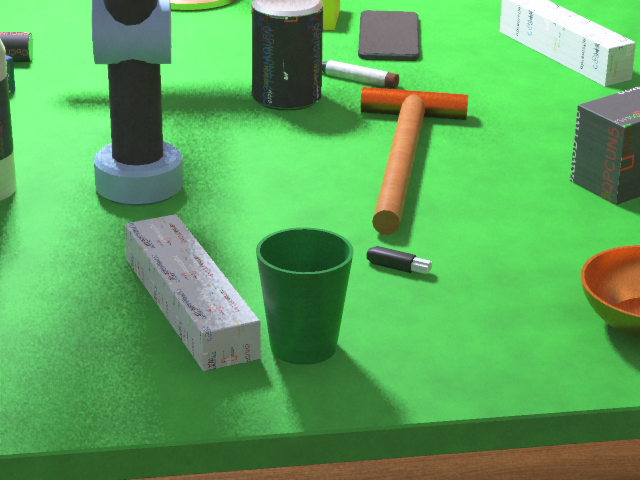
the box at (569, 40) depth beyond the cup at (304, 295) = 2 ft
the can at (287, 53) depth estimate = 5 ft
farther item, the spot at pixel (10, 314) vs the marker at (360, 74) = the marker at (360, 74)
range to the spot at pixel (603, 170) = 5 ft
